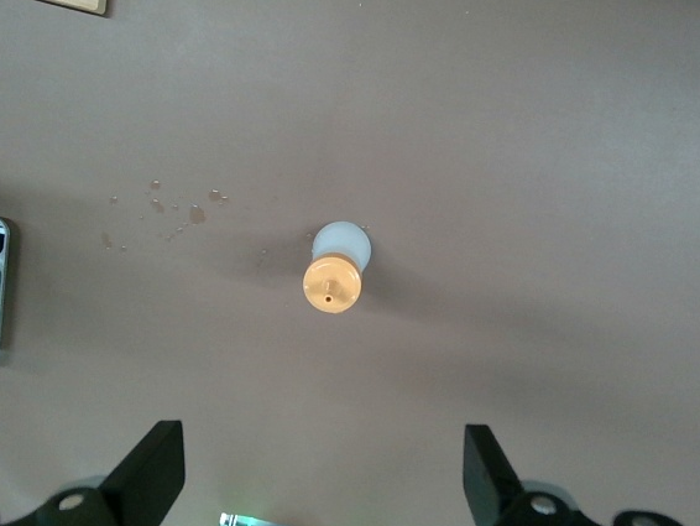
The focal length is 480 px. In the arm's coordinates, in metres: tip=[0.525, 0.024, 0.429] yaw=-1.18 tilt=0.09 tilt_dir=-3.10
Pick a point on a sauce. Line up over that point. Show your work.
Sauce: at (333, 274)
Spot straight below the gripper: (353, 262)
Error right in the picture ≈ -0.018 m
Error up in the picture ≈ -0.008 m
Picture right, in the arm's axes = (cos(yaw), sin(yaw)) = (cos(-1.18), sin(-1.18)) = (0.381, -0.925)
Picture up, in the arm's axes = (-sin(yaw), cos(yaw)) = (0.925, 0.381)
Move = error right × picture right + error up × picture up = -0.018 × (0.381, -0.925) + (-0.008) × (0.925, 0.381) = (-0.014, 0.014) m
New position = tip + move = (0.525, 0.024) + (-0.014, 0.014) = (0.511, 0.038) m
Length of the move = √((-0.014)² + 0.014²) = 0.01980 m
Lined up to begin with (within 0.02 m)? 0.01980 < 0.02, so yes
